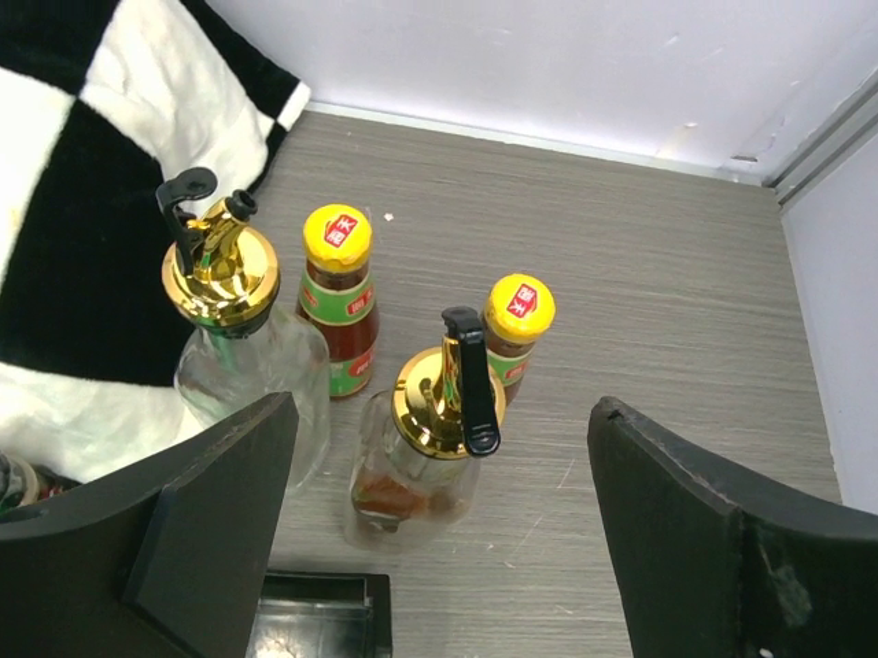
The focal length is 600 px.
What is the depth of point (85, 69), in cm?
34.4
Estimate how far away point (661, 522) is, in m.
0.10
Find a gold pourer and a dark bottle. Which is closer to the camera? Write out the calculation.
Gold pourer: pixel (449, 391), depth ≈ 16.7 cm
Dark bottle: pixel (336, 295), depth ≈ 30.8 cm
Comparison: 16.7 < 30.8
Answer: gold pourer
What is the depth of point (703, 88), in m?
0.54
